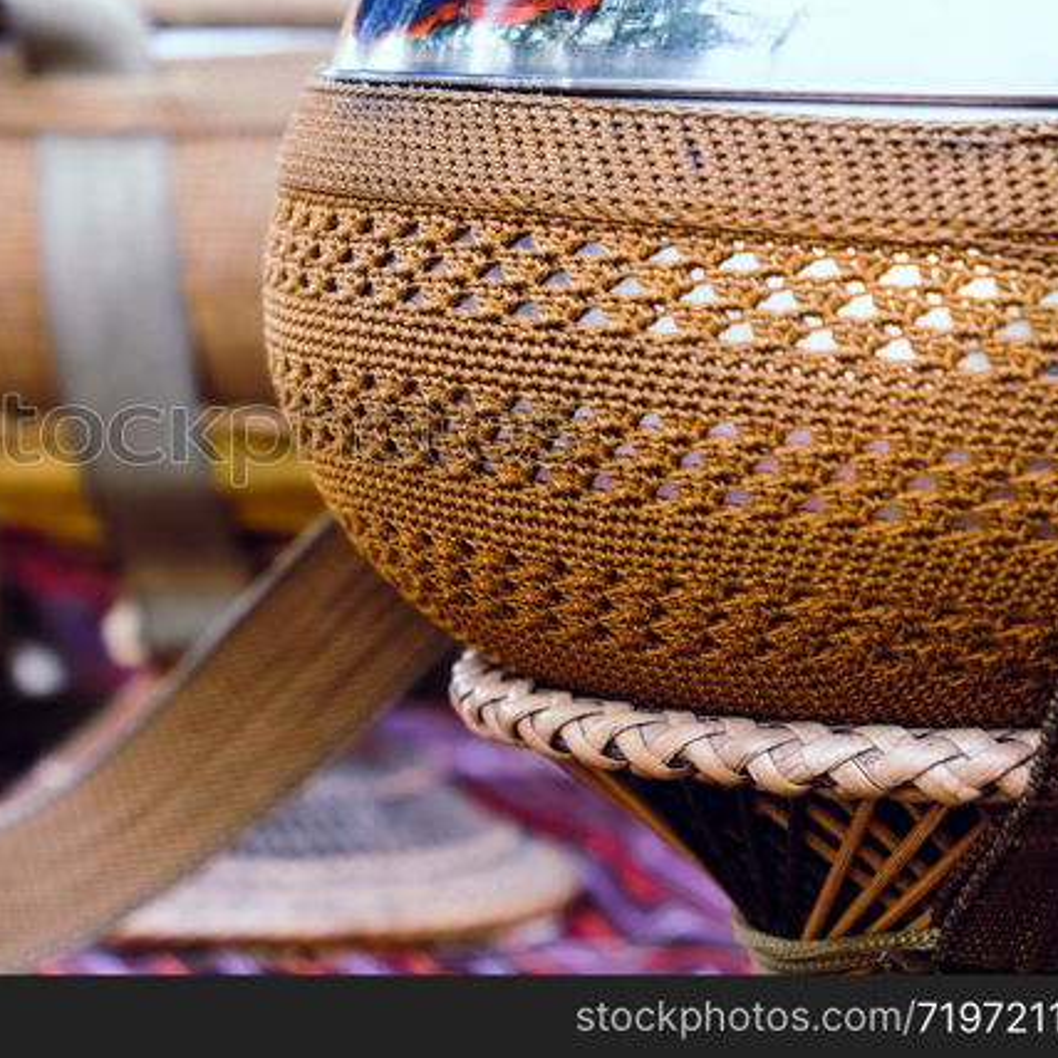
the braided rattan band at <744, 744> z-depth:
33.1 in
